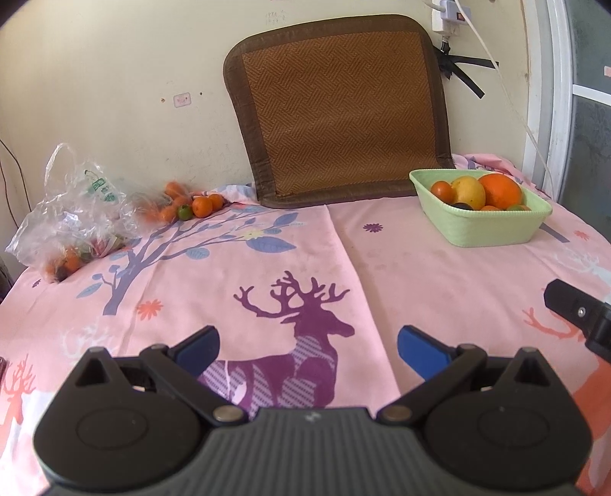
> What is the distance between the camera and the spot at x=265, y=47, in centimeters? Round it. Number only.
38
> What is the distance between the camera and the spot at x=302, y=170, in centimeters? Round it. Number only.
51
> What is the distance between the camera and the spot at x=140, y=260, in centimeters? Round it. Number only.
36
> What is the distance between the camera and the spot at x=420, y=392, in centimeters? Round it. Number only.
7
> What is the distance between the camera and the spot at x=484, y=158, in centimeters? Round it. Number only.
50
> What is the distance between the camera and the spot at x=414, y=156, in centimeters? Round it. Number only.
50
